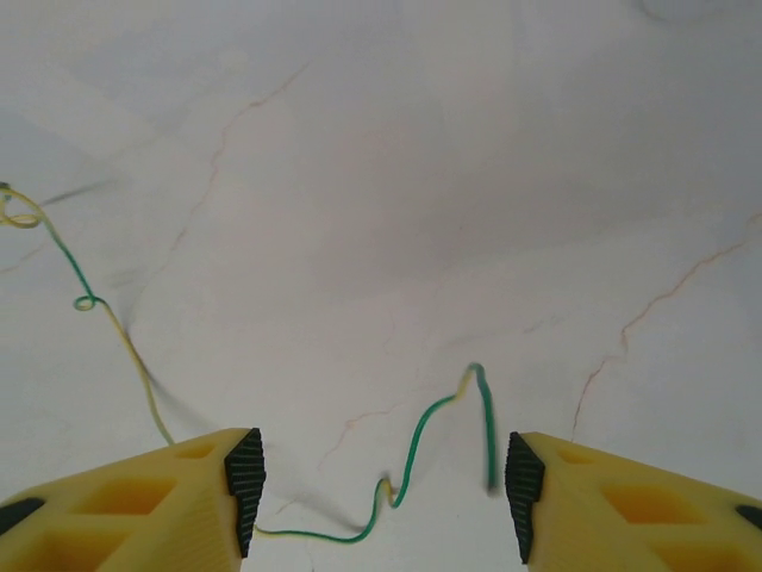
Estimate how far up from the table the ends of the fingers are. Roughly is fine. 142 mm.
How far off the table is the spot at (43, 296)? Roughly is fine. 0 mm.
